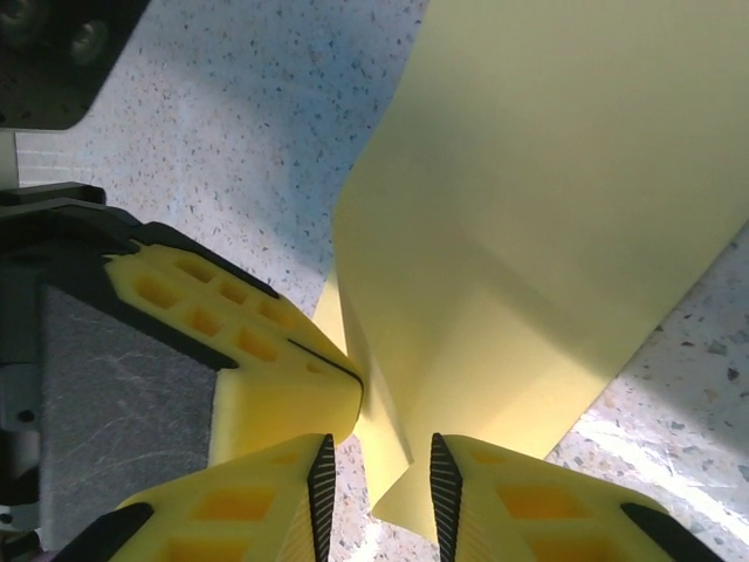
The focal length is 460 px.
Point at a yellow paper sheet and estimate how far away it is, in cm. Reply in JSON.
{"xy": [547, 184], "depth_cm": 11.3}
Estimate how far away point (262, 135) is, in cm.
18.7
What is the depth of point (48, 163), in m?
0.41
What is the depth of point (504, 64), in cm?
11.5
